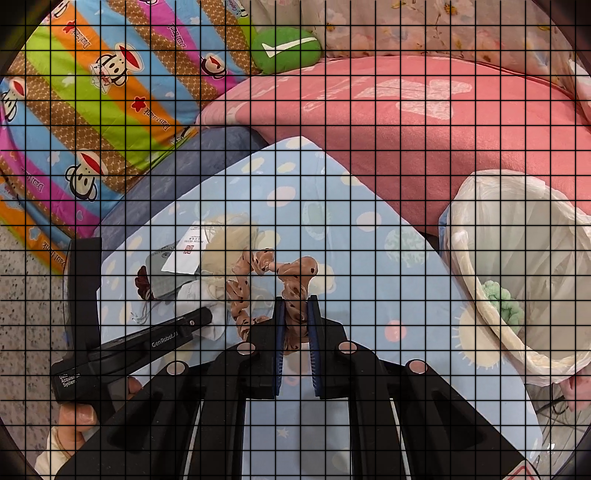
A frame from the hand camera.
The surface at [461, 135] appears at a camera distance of 23.7 centimeters.
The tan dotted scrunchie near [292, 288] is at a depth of 11.9 centimeters.
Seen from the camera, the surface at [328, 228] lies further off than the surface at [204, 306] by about 4.3 centimeters.
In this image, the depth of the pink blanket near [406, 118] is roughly 29.6 centimeters.
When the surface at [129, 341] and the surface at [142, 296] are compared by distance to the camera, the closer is the surface at [129, 341].
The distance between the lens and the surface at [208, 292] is 22.8 centimeters.
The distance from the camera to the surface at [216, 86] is 83.9 centimeters.
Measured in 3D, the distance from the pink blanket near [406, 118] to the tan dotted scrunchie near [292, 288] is 34.1 centimeters.
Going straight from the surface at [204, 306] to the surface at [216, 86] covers 107.2 centimeters.
